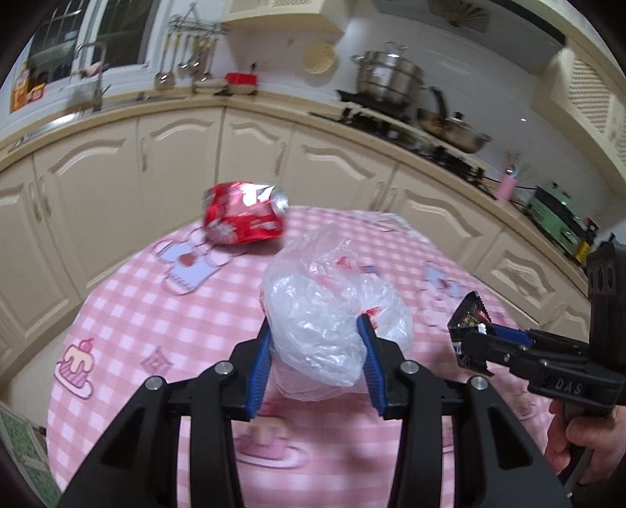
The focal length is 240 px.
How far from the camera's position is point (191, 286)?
0.664ft

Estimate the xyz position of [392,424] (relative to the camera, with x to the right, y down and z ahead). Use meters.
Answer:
(0.060, 0.127, 0.149)

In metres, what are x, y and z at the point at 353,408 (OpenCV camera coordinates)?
(0.029, 0.111, 0.156)

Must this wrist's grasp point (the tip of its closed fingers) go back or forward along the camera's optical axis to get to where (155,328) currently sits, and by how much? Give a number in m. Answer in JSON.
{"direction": "forward", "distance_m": 0.028}

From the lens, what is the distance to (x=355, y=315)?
0.117m

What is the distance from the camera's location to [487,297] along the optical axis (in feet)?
1.039

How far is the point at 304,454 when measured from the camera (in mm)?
121

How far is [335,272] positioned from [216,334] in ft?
0.369

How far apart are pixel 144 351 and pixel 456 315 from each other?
9.80 inches

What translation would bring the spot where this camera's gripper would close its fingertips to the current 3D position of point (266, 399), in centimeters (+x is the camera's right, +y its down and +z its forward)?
(-3.4, 6.3, 1.6)

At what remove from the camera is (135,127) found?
0.584 m

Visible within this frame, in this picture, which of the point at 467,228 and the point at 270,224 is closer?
the point at 270,224

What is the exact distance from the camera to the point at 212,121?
0.886 m

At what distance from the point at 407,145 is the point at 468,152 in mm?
271

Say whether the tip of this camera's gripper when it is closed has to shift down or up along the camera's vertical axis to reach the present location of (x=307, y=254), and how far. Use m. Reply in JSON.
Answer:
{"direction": "up", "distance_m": 0.038}

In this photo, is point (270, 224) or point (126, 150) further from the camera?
point (126, 150)

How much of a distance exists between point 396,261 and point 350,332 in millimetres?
238

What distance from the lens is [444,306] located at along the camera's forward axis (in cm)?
27.3

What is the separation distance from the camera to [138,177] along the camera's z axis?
2.352ft

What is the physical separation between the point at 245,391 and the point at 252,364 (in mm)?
13

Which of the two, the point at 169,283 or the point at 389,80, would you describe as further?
the point at 389,80

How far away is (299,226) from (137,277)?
21.2 cm

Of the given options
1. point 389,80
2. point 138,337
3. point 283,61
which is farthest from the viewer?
point 283,61

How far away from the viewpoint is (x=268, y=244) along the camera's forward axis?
0.277 metres

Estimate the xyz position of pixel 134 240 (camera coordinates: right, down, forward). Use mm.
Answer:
(-796, -91, 841)

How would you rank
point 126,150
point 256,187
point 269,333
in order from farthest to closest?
point 126,150
point 256,187
point 269,333

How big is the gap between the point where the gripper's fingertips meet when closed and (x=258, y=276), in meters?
0.120
